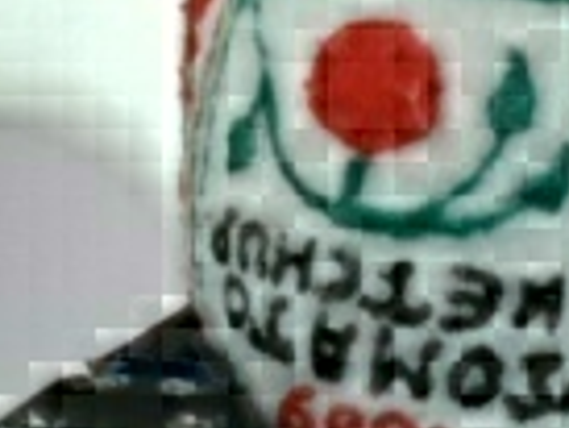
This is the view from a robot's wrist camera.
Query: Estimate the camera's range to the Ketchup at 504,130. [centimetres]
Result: It's 12.5cm away.
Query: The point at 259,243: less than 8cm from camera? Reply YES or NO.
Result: NO
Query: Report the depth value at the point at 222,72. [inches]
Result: 5.3in.
